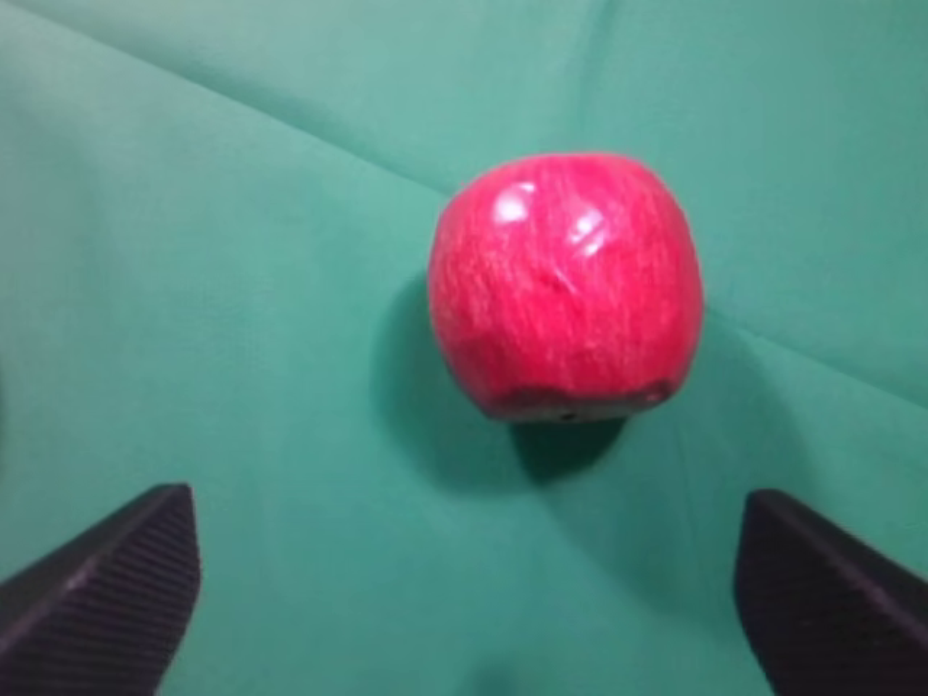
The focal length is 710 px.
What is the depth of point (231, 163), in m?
0.26
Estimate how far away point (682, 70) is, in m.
0.26
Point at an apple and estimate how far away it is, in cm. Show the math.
Location: (567, 286)
Opposite edges: (428, 290), (702, 284)
Size in the image = sqrt((702 - 428)^2 + (290 - 284)^2) = 274 px
Real size: about 7.1 cm
Depth = focal length * real size / size in the image = 710 * 7.1 / 274 = 18.4 cm
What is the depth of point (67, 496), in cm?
24.5
